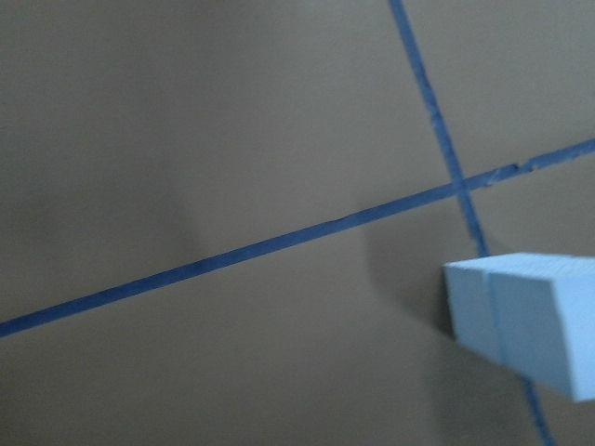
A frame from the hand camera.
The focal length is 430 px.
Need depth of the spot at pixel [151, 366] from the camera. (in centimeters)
Depth: 30.8 cm.
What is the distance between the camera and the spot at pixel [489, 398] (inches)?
Approximately 12.7 in.
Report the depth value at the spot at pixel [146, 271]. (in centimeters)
Around 30.8 cm.
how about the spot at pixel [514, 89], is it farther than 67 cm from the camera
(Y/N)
N
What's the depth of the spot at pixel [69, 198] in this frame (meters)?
About 0.305 m from the camera.
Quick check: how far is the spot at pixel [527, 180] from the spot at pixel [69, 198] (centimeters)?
Around 33.6 cm.
